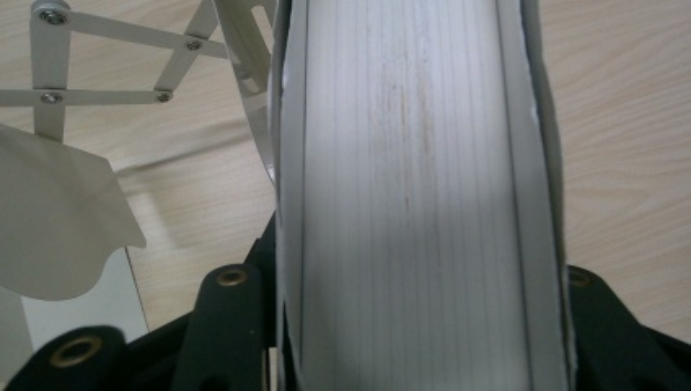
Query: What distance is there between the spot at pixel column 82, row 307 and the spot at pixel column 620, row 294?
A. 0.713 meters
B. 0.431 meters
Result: B
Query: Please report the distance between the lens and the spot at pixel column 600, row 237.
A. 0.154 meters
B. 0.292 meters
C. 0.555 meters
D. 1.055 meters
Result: B
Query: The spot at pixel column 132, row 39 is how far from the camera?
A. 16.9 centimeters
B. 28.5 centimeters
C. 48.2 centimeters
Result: A
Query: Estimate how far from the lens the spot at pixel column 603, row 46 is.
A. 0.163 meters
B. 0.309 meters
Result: B
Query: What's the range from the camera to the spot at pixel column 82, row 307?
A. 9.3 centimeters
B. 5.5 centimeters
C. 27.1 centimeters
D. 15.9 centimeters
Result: C
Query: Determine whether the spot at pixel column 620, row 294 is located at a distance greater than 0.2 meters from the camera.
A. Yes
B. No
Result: A
